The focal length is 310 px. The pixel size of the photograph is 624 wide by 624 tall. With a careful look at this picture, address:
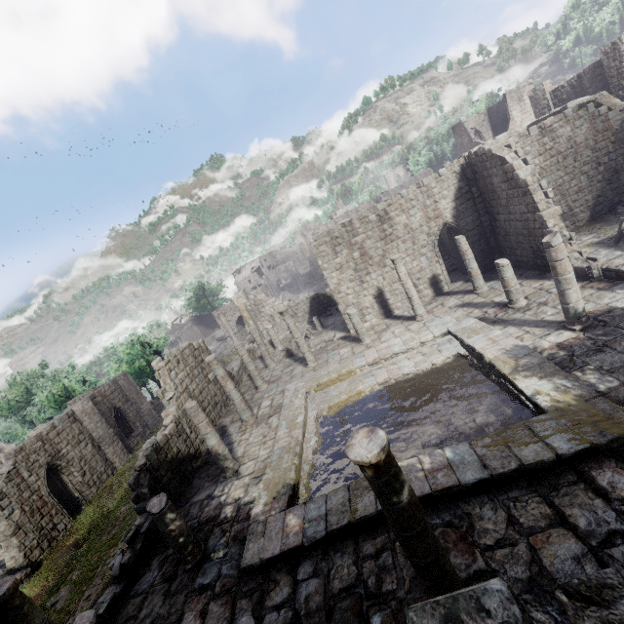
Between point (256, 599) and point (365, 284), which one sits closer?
point (256, 599)

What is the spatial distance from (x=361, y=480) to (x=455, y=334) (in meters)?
7.92

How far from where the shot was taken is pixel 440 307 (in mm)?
18156

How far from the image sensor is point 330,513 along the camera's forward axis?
26.4 feet

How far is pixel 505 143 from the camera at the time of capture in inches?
593

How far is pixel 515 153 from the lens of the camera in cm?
1446

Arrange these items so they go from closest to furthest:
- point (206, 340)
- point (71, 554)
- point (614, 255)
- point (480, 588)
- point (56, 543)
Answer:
point (480, 588), point (614, 255), point (71, 554), point (56, 543), point (206, 340)

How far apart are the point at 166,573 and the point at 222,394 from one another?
10557 mm

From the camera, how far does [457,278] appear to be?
21.2 meters

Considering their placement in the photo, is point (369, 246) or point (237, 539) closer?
point (237, 539)

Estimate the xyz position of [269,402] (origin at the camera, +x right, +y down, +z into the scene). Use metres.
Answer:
(-2.32, 4.93, 17.06)

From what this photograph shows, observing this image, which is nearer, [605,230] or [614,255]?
[614,255]

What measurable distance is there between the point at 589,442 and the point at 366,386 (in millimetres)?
8462

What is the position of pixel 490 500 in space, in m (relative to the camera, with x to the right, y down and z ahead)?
(3.84, 4.05, 6.70)

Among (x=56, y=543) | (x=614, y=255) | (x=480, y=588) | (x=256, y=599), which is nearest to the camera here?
(x=480, y=588)

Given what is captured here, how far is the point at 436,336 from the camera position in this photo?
14695 mm

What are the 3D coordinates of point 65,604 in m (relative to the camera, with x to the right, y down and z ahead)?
(-10.23, 12.18, 12.97)

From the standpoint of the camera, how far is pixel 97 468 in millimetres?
22641

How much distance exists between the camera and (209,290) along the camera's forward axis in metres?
78.8

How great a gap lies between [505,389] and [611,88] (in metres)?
28.2

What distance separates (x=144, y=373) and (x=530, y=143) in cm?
3956

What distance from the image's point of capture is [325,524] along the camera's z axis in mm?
7848

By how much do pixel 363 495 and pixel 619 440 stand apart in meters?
5.67
